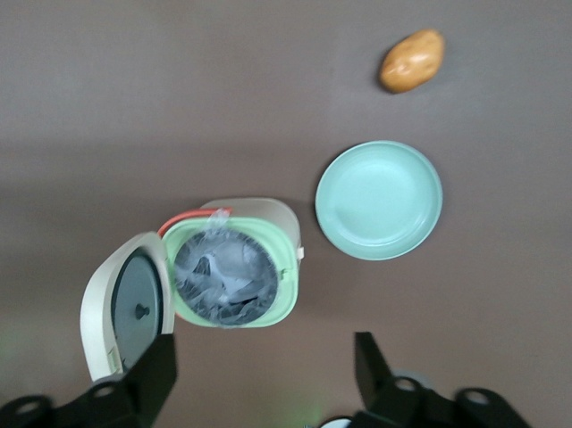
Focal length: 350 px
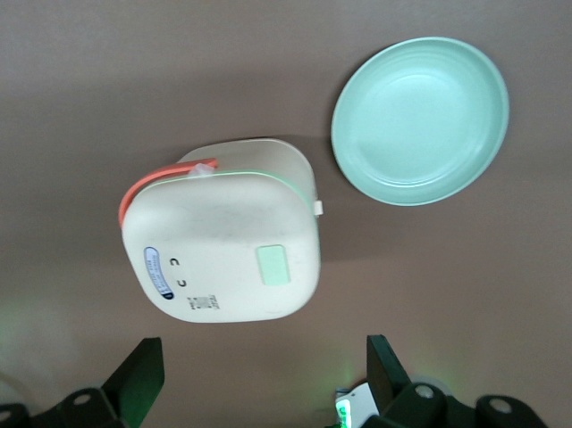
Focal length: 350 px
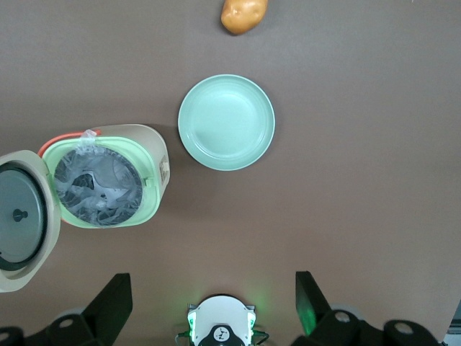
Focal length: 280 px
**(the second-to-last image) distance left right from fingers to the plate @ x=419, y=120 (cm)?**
16.6 cm right.

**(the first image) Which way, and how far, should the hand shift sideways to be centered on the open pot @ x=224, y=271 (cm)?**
7.5 cm left.

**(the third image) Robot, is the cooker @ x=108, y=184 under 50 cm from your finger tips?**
Yes.

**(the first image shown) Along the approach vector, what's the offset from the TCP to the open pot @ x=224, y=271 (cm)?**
Approximately 27.9 cm.

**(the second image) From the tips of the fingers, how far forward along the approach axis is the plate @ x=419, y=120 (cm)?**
Approximately 28.2 cm.

